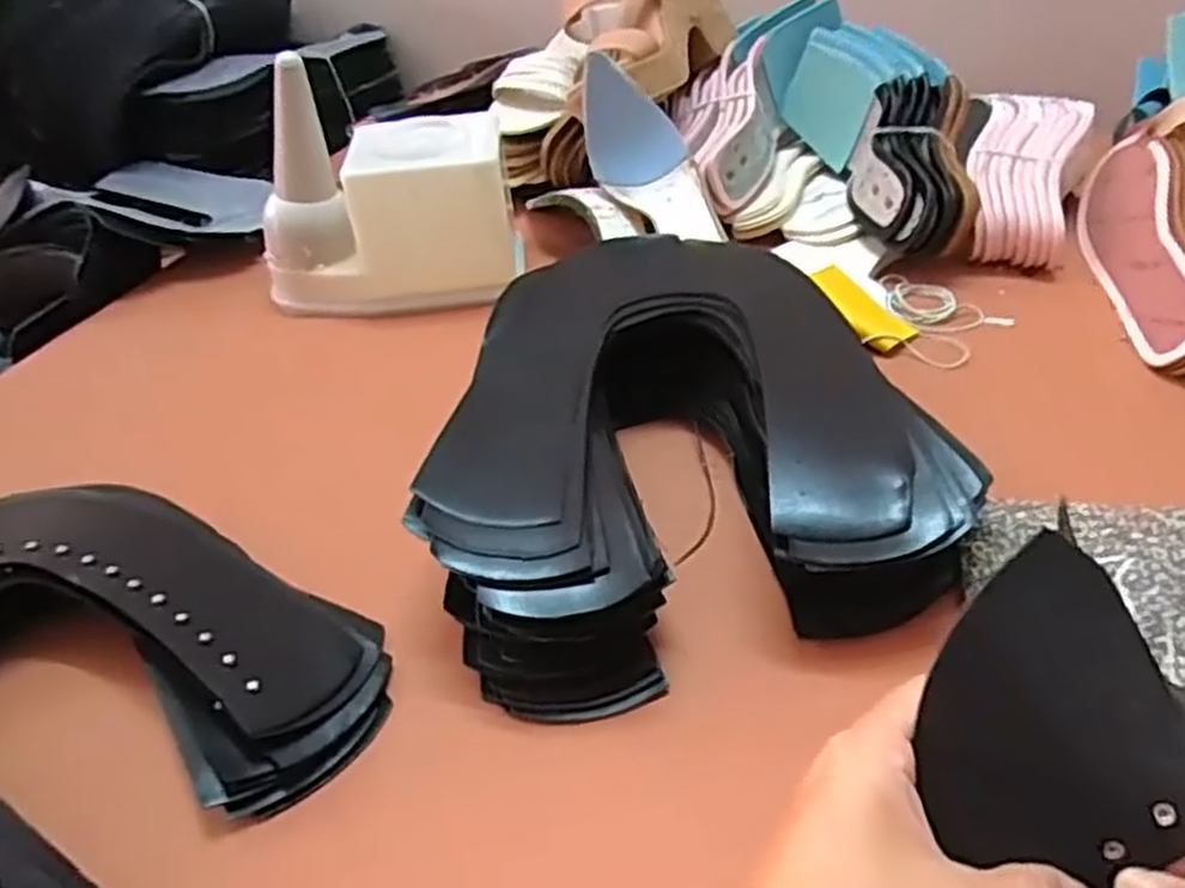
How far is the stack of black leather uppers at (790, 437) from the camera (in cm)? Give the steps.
Edges: (410, 487), (990, 487)
True size ≈ 30.6 cm
Size in pixels = 990 − 410 = 580 px
Focal length ≈ 870 px
Distance from the camera = focal length × true size ÷ size in pixels = 870 × 30.6 ÷ 580 = 45.9 cm
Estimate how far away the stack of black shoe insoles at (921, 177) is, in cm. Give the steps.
Edges: (914, 77), (914, 258)
True size ≈ 13.7 cm
Size in pixels = 258 − 77 = 181 px
Distance from the camera = focal length × true size ÷ size in pixels = 870 × 13.7 ÷ 181 = 65.9 cm
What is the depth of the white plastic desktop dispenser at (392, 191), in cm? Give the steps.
Edges: (297, 54), (297, 314)
True size ≈ 19.1 cm
Size in pixels = 314 − 54 = 260 px
Distance from the camera = focal length × true size ÷ size in pixels = 870 × 19.1 ÷ 260 = 63.9 cm
